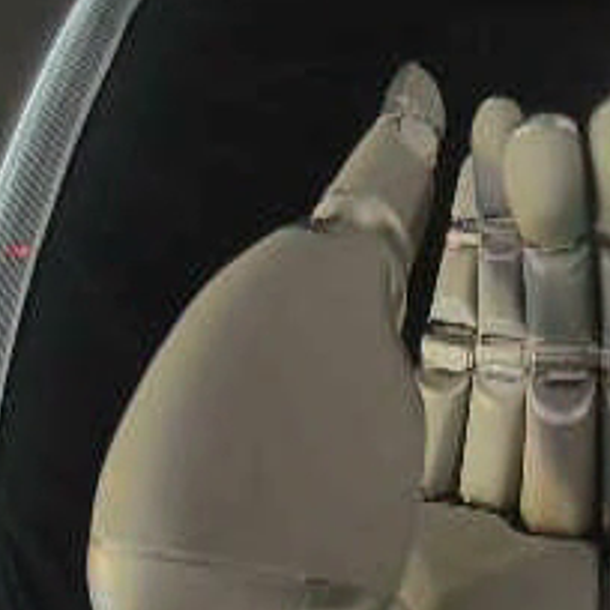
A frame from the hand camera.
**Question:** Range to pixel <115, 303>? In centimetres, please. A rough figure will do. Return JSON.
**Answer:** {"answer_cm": 86}

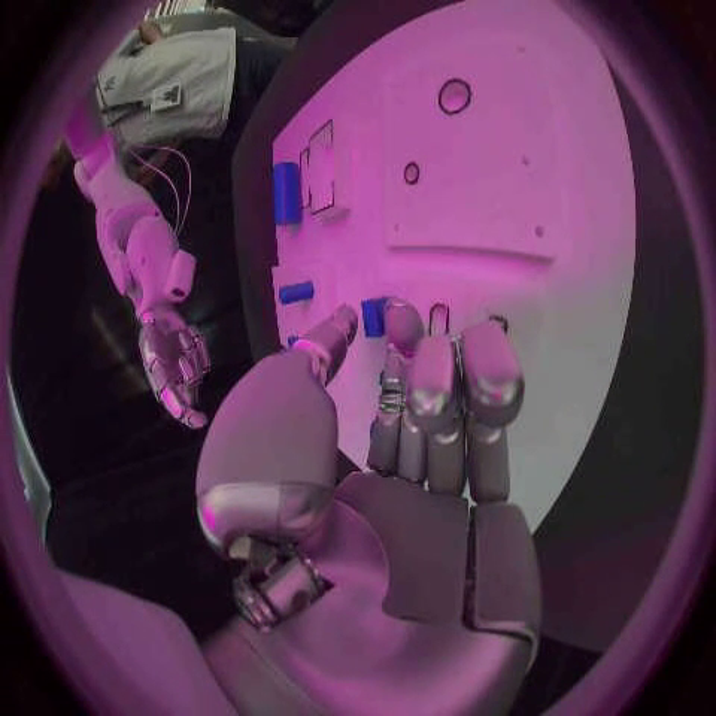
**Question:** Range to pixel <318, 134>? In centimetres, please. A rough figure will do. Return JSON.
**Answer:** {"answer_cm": 14}

